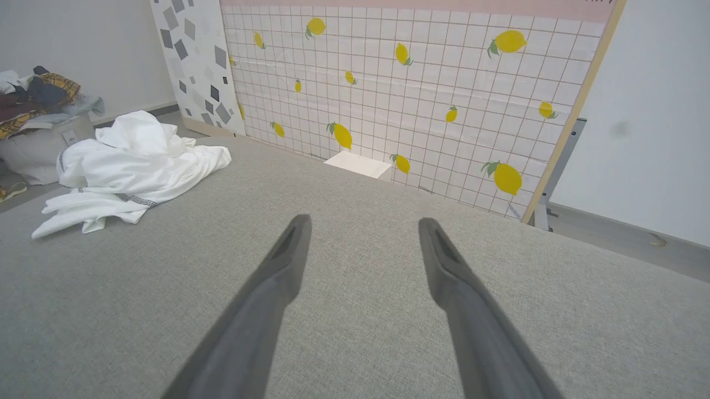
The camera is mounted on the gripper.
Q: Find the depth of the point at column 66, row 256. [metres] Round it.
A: The depth is 0.30 metres.
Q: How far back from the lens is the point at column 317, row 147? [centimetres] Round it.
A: The point at column 317, row 147 sits about 116 centimetres away.
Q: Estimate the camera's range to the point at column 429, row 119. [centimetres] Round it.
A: Roughly 86 centimetres.
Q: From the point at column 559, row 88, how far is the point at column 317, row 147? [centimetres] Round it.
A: It's about 83 centimetres.
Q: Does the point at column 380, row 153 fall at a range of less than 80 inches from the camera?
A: Yes.
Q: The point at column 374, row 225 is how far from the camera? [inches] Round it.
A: It's about 14 inches away.
